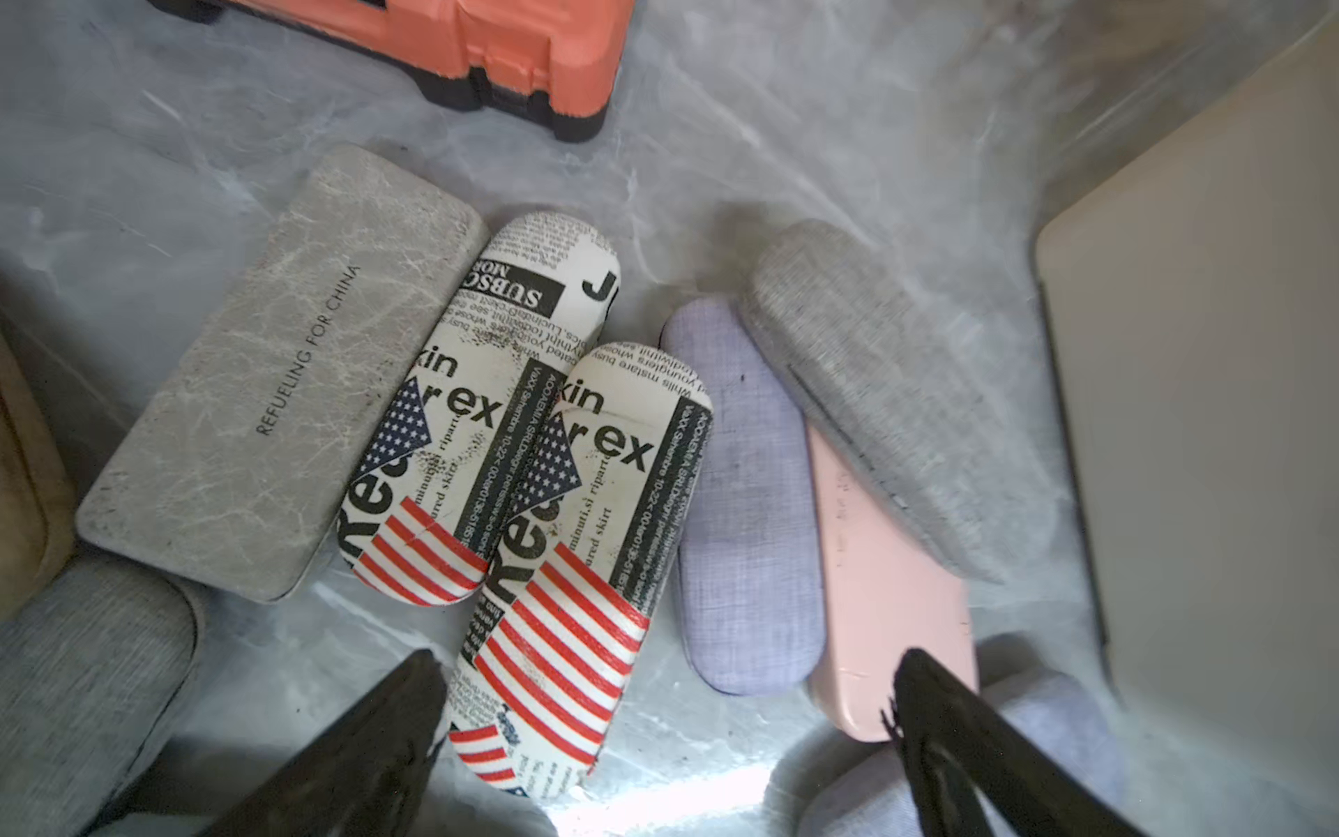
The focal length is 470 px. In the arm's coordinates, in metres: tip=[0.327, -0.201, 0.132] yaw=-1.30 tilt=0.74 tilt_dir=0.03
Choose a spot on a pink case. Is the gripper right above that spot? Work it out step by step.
Pink case: pixel (895, 600)
Going straight down, the gripper lands at: (623, 619)
Gap right in the picture ≈ 0.119 m
Gap up in the picture ≈ 0.001 m
Picture right, in the arm's axes = (cos(yaw), sin(yaw)) = (cos(-1.30), sin(-1.30)) = (0.267, -0.964)
Picture up, in the arm's axes = (-sin(yaw), cos(yaw)) = (0.964, 0.267)
Move = gap right × picture right + gap up × picture up = 0.119 × (0.267, -0.964) + 0.001 × (0.964, 0.267) = (0.033, -0.114) m
Goal = tip + move = (0.327, -0.201) + (0.033, -0.114) = (0.360, -0.315) m
Length of the move = √(0.033² + (-0.114)²) = 0.119 m
Lined up (within 0.02 m)? 0.119 ≥ 0.02, so no
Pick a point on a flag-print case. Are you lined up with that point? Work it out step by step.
Flag-print case: pixel (443, 463)
Going straight down, the gripper lands at: (623, 619)
Gap right in the picture ≈ -0.066 m
Gap up in the picture ≈ 0.050 m
Picture right, in the arm's axes = (cos(yaw), sin(yaw)) = (cos(-1.30), sin(-1.30)) = (0.267, -0.964)
Picture up, in the arm's axes = (-sin(yaw), cos(yaw)) = (0.964, 0.267)
Move = gap right × picture right + gap up × picture up = -0.066 × (0.267, -0.964) + 0.050 × (0.964, 0.267) = (0.031, 0.077) m
Goal = tip + move = (0.327, -0.201) + (0.031, 0.077) = (0.358, -0.124) m
Length of the move = √(0.031² + 0.077²) = 0.083 m
Lined up (within 0.02 m)? 0.083 ≥ 0.02, so no
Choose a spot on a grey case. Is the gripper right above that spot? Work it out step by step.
Grey case: pixel (216, 492)
Going straight down, the gripper lands at: (623, 619)
Gap right in the picture ≈ -0.139 m
Gap up in the picture ≈ 0.040 m
Picture right, in the arm's axes = (cos(yaw), sin(yaw)) = (cos(-1.30), sin(-1.30)) = (0.267, -0.964)
Picture up, in the arm's axes = (-sin(yaw), cos(yaw)) = (0.964, 0.267)
Move = gap right × picture right + gap up × picture up = -0.139 × (0.267, -0.964) + 0.040 × (0.964, 0.267) = (0.001, 0.145) m
Goal = tip + move = (0.327, -0.201) + (0.001, 0.145) = (0.328, -0.056) m
Length of the move = √(0.001² + 0.145²) = 0.145 m
Lined up (within 0.02 m)? 0.145 ≥ 0.02, so no
